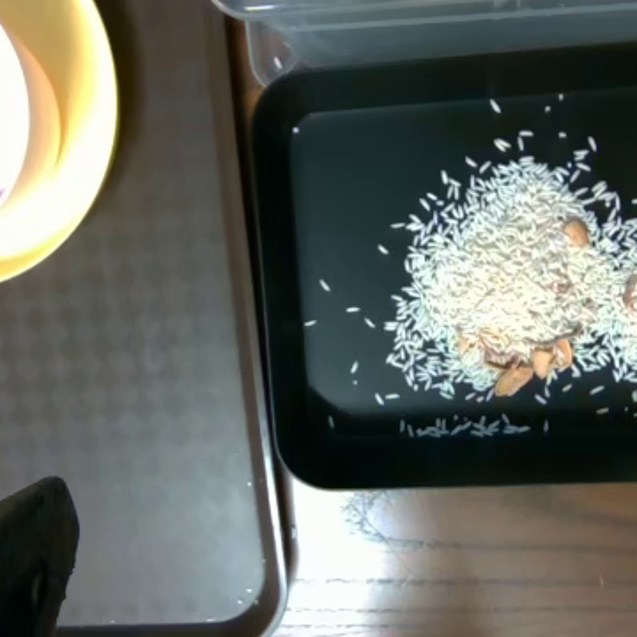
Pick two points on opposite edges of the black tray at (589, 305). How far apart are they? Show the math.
True size ≈ 19.3 cm
Edge pixels: (582, 48), (594, 480)
Size in the image = √((594 − 582)² + (480 − 48)²) = 432 px
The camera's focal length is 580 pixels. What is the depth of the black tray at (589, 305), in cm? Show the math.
Depth = focal length × true size ÷ size in the image = 580 × 19.3 ÷ 432 = 25.9 cm
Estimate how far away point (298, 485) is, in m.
0.311
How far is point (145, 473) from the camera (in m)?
0.314
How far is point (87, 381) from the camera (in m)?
0.309
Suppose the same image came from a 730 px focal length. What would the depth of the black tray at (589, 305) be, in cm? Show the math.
Depth = focal length × true size ÷ size in the image = 730 × 19.3 ÷ 432 = 32.6 cm
